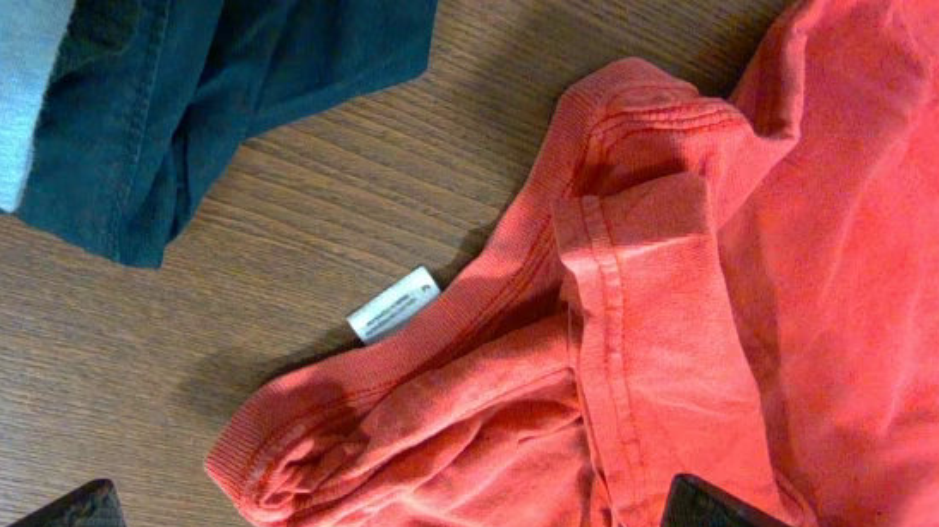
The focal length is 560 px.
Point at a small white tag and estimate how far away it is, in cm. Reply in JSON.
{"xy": [380, 318], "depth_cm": 20.0}
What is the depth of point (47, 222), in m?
0.142
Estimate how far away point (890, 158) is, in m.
0.219
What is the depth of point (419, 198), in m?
0.191
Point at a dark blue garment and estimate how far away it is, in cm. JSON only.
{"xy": [227, 67], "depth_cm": 14.4}
